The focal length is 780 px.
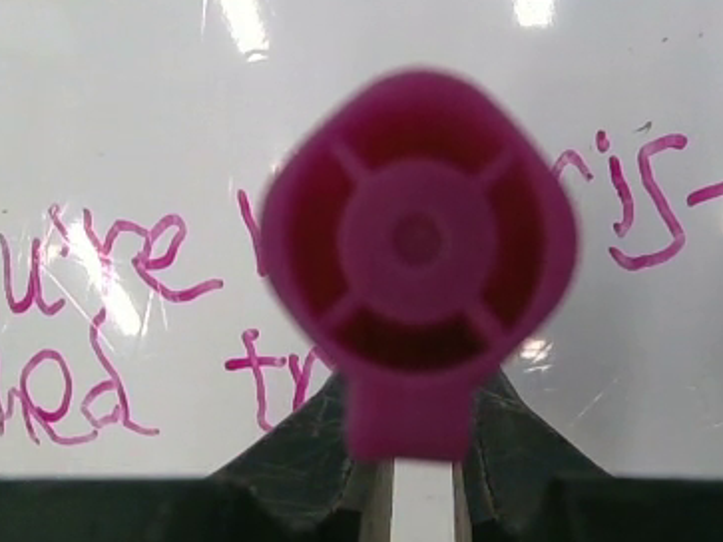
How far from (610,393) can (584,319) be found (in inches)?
0.75

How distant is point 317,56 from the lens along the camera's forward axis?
175 mm

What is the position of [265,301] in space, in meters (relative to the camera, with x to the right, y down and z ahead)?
(-0.024, 0.008, 0.201)

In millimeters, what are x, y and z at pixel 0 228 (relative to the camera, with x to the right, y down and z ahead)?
(-98, -12, 223)

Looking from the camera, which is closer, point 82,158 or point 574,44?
point 574,44

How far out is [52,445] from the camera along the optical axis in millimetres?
244

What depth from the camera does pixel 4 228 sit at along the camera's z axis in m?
0.222

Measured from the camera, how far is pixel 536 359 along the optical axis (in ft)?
0.592

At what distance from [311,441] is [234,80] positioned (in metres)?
0.114

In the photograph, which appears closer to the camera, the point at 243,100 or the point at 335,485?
the point at 335,485

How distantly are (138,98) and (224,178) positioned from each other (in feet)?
0.093

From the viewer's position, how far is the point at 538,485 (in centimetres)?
7.7

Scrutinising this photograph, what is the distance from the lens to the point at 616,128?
0.515 feet

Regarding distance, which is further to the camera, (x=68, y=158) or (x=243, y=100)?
(x=68, y=158)

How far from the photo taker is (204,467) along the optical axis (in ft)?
0.744

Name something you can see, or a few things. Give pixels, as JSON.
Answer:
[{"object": "magenta marker", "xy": [419, 264]}]

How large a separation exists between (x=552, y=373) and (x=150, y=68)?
0.393 feet

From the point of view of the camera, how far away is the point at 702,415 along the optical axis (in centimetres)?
17.1
